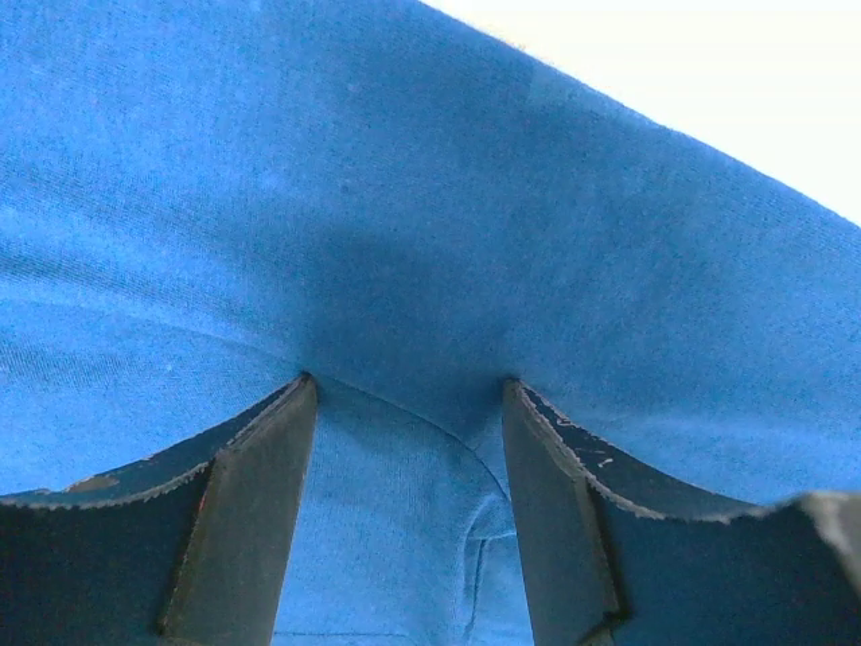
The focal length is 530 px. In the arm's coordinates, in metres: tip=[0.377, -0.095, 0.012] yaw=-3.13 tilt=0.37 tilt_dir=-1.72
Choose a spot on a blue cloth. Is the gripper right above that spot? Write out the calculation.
Blue cloth: pixel (258, 191)
Going straight down, the gripper lands at: (407, 389)
Offset right in the picture ≈ -0.033 m
Offset up in the picture ≈ 0.056 m
Picture right, in the arm's axes = (cos(yaw), sin(yaw)) = (cos(-3.13), sin(-3.13)) = (-1.000, -0.012)
Picture up, in the arm's axes = (-sin(yaw), cos(yaw)) = (0.012, -1.000)
Move = offset right × picture right + offset up × picture up = -0.033 × (-1.000, -0.012) + 0.056 × (0.012, -1.000) = (0.034, -0.056) m
Target = tip + move = (0.377, -0.095) + (0.034, -0.056) = (0.411, -0.151) m
Distance to move = √(0.034² + (-0.056)²) = 0.066 m
Lined up (within 0.02 m)? 0.066 ≥ 0.02, so no
